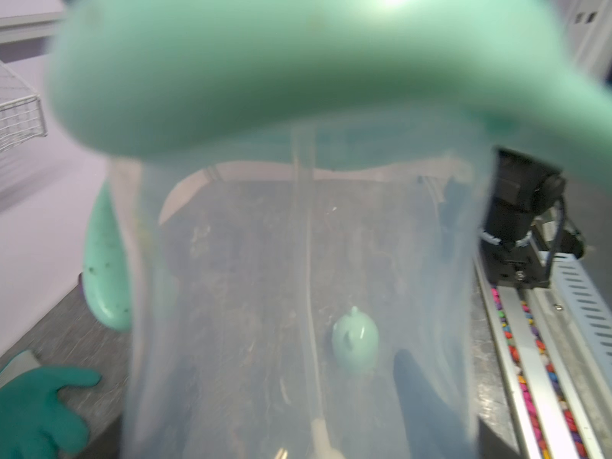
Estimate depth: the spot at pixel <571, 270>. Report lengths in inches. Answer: It's roughly 15.4 inches from the lens.
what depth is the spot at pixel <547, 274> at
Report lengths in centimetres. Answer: Roughly 37.4 centimetres from the viewpoint.
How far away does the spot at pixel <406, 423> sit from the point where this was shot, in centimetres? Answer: Depth: 8.0 centimetres.
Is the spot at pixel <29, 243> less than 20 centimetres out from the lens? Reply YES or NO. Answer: NO
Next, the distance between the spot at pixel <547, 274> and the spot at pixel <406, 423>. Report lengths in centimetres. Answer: ~41.9 centimetres
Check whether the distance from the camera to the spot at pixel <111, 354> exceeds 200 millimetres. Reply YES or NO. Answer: YES
